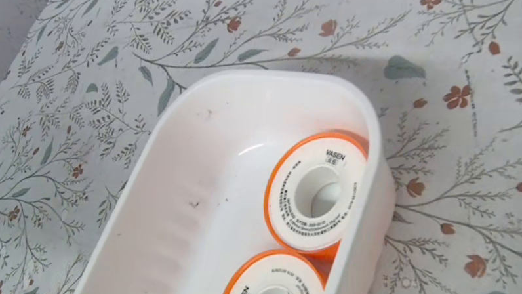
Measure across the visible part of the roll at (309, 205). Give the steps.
Actual span ≈ 7.3 cm
Opposite edges: (295, 251), (332, 131)
Span in pixels = sqrt((332 - 295)^2 + (251 - 131)^2) = 126 px
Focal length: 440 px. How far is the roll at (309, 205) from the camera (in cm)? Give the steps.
Depth = focal length * actual span / span in pixels = 440 * 7.3 / 126 = 25.5 cm
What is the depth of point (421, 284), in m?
0.242
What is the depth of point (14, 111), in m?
0.549
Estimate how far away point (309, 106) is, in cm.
27.2
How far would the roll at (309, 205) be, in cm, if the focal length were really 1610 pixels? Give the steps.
Depth = focal length * actual span / span in pixels = 1610 * 7.3 / 126 = 93.3 cm
